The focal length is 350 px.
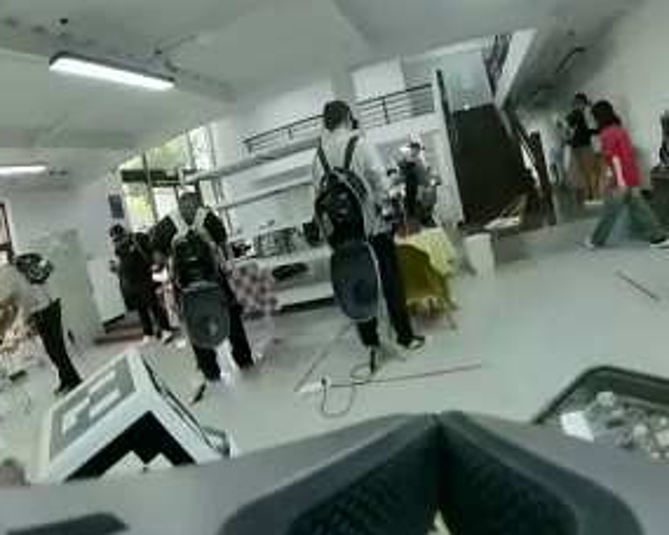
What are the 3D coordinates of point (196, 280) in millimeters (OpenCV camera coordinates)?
(-1003, 99, 2620)

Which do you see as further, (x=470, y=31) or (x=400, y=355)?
(x=470, y=31)

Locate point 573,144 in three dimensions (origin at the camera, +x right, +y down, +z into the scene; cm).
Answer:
(323.0, -171.2, 395.8)

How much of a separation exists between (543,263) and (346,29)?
3046 mm

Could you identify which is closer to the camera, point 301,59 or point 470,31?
point 470,31

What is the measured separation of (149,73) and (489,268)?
3754 millimetres

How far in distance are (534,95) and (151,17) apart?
5314 mm

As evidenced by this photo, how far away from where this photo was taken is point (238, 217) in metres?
4.736

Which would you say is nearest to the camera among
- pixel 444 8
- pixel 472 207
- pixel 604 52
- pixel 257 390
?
pixel 257 390

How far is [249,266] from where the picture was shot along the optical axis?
3.303m

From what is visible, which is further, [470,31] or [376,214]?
[470,31]

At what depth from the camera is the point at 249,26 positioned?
117.27 inches

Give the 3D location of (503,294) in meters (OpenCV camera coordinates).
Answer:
(1.402, 0.248, 2.750)

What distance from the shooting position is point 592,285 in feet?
7.448

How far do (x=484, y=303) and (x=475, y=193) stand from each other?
389.3 centimetres

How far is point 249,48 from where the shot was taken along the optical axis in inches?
134.14

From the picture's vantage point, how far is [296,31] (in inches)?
126.38

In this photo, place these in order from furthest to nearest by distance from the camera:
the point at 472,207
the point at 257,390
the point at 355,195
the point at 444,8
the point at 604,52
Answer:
the point at 472,207
the point at 604,52
the point at 444,8
the point at 257,390
the point at 355,195

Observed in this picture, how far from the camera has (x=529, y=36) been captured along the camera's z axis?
11.348 feet

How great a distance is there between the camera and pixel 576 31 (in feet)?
11.230

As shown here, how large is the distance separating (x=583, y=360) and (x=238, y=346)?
8.048 ft

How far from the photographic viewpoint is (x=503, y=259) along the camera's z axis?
3.661 metres

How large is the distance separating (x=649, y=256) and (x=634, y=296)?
94.7cm
